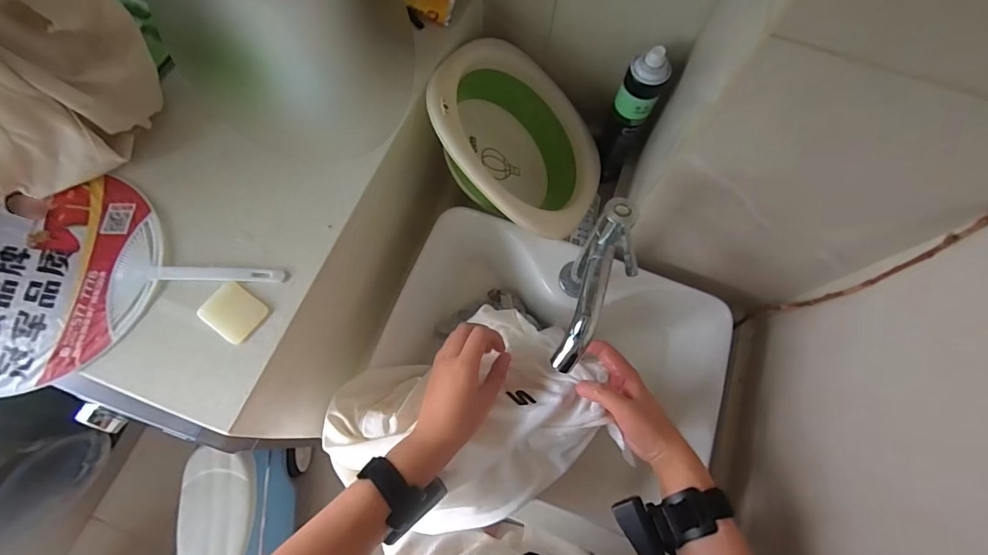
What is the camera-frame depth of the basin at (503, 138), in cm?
59.8
